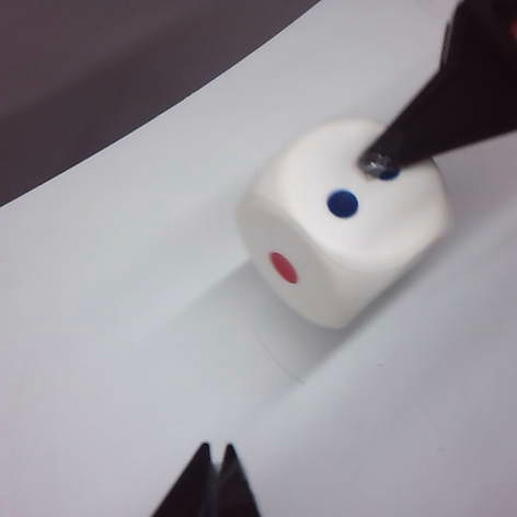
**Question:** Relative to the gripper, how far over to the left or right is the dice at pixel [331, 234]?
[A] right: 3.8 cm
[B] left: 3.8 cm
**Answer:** A

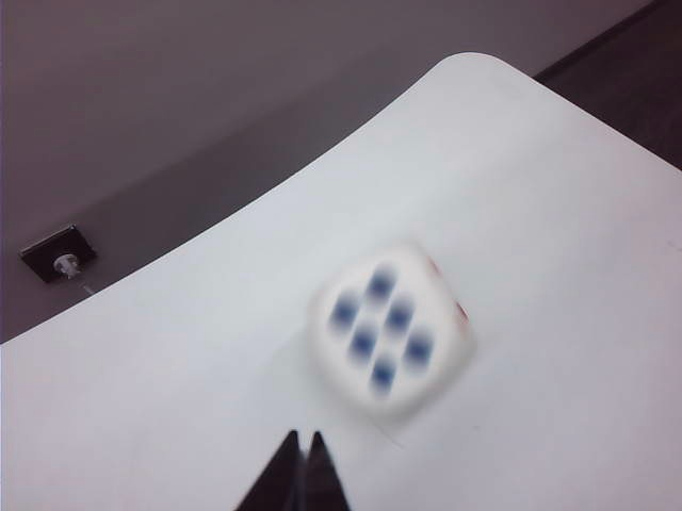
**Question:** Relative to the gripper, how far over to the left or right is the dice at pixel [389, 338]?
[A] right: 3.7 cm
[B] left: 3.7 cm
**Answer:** A

